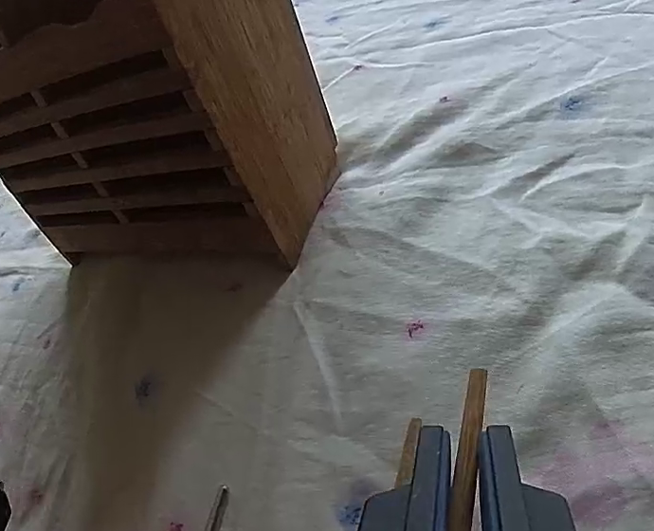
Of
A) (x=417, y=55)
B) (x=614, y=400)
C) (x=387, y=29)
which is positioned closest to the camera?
(x=614, y=400)

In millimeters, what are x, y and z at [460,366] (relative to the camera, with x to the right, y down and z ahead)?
(38, 29, 165)

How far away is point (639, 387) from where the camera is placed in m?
0.138

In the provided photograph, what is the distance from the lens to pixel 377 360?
177mm

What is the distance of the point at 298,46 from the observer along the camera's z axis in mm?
211

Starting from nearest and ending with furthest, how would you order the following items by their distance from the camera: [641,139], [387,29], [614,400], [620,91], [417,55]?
1. [614,400]
2. [641,139]
3. [620,91]
4. [417,55]
5. [387,29]

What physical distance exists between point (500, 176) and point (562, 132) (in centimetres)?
3.5

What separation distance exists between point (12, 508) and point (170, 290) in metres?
0.112

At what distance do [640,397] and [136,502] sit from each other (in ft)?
0.519

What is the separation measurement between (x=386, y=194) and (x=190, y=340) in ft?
0.305

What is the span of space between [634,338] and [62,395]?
0.213m

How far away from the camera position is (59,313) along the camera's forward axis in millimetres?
257

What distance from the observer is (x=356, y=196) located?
0.233 metres

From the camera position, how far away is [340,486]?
0.503 feet

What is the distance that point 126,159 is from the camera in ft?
0.669

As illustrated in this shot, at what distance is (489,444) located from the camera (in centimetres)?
10.2

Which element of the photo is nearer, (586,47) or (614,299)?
(614,299)

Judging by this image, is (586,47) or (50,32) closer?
(50,32)

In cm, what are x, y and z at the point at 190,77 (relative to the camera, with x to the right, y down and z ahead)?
(-4.2, -5.5, 16.3)

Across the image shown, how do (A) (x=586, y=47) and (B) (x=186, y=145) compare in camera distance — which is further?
(A) (x=586, y=47)

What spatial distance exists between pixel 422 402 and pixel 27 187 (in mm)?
199

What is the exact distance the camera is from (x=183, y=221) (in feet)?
0.723

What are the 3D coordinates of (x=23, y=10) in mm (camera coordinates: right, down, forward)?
(-111, -87, 171)
